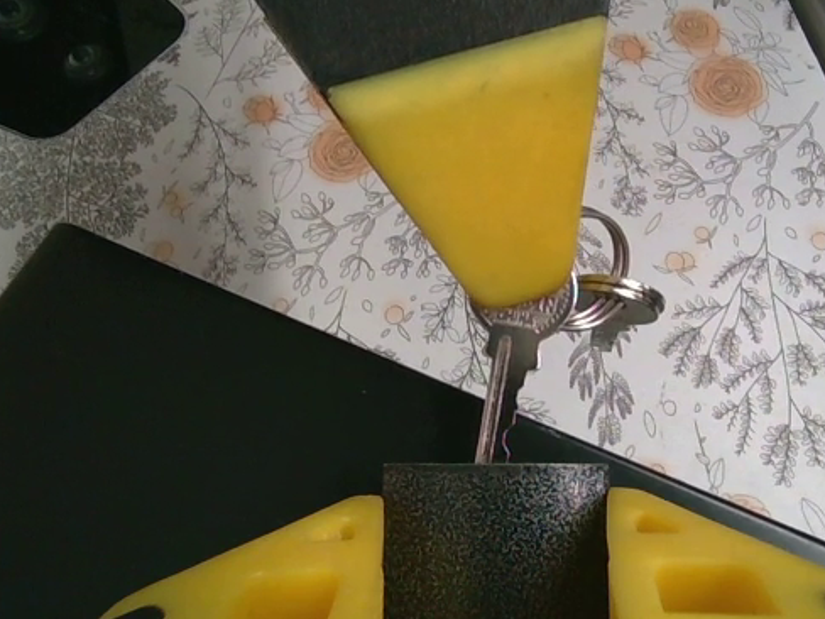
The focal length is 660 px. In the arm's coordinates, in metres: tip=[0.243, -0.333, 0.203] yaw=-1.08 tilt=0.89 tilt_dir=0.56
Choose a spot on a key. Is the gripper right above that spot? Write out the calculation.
Key: at (506, 374)
Spot straight below the gripper: (493, 526)
Offset right in the picture ≈ 0.002 m
Offset up in the picture ≈ 0.021 m
Picture right, in the arm's axes = (cos(yaw), sin(yaw)) = (cos(-1.08), sin(-1.08)) = (0.471, -0.882)
Picture up, in the arm's axes = (-sin(yaw), cos(yaw)) = (0.882, 0.471)
Move = offset right × picture right + offset up × picture up = 0.002 × (0.471, -0.882) + 0.021 × (0.882, 0.471) = (0.019, 0.008) m
Target = tip + move = (0.243, -0.333) + (0.019, 0.008) = (0.262, -0.325) m
Length of the move = √(0.019² + 0.008²) = 0.021 m
Lined up (within 0.02 m)? 0.021 ≥ 0.02, so no
